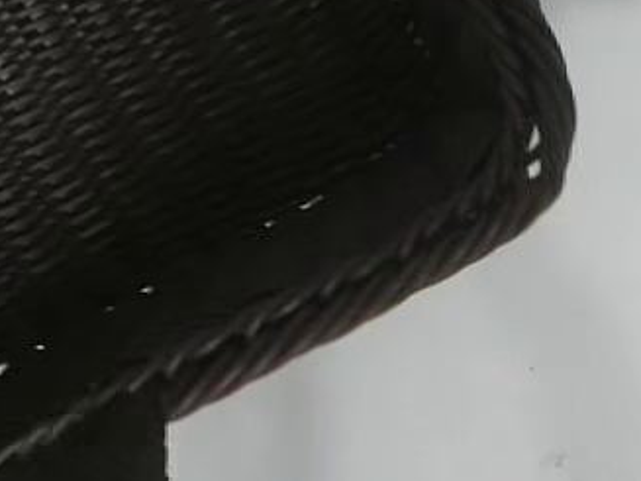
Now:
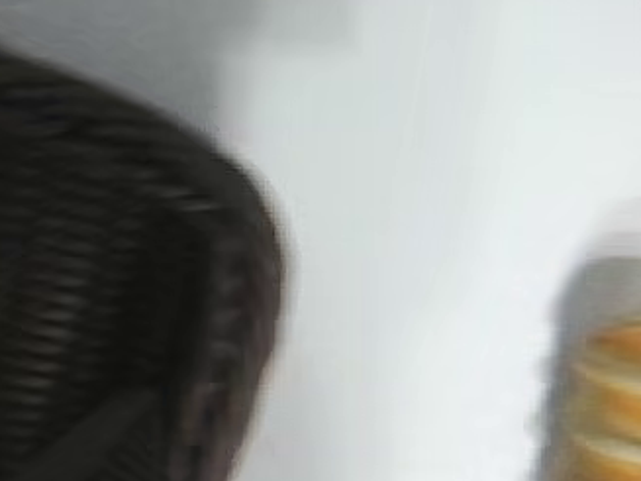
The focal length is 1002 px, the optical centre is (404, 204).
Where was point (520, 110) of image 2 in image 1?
out of view
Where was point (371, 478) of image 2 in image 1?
out of view
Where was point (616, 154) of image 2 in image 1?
out of view
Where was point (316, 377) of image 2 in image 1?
out of view
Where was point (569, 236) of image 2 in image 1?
out of view
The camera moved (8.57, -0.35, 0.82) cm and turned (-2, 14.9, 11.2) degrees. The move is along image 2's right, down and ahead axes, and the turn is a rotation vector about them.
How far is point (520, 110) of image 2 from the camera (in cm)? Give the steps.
In image 1: out of view, so can't triangulate
Estimated depth ≈ 33.3 cm
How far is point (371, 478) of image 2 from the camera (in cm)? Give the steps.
In image 1: out of view, so can't triangulate
Estimated depth ≈ 33.9 cm
